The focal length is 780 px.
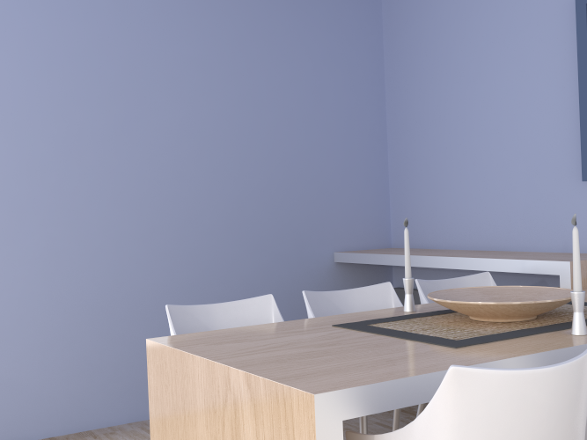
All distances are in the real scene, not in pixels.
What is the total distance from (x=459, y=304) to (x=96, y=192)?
2352 millimetres

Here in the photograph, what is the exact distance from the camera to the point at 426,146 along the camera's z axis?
15.8 ft

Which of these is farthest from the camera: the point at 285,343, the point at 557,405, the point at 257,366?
the point at 285,343

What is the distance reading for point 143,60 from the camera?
4.30 metres

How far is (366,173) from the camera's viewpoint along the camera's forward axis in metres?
5.07

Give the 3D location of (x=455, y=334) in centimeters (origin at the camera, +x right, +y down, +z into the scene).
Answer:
(48, 34, 231)

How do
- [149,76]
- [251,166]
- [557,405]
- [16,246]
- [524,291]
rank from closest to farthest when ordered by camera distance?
[557,405] → [524,291] → [16,246] → [149,76] → [251,166]

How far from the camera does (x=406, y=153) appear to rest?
4996 mm

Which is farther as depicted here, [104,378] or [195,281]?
[195,281]

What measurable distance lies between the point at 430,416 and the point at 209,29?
3.38 meters

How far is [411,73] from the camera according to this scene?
4.92 m

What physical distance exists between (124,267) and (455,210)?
6.37ft

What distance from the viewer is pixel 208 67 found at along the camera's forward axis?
4494mm

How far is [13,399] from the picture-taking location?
3919 mm

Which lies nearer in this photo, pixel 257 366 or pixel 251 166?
pixel 257 366

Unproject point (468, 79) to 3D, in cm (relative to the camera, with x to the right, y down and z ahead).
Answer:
(101, -81, 449)

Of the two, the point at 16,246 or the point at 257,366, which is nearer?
the point at 257,366

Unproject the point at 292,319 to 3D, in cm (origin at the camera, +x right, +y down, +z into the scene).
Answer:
(-1, 60, 476)

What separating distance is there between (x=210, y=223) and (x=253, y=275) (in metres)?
0.41

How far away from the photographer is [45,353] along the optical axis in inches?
158

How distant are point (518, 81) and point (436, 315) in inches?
75.6

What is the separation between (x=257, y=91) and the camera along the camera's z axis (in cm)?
466

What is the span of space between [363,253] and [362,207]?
0.44 metres
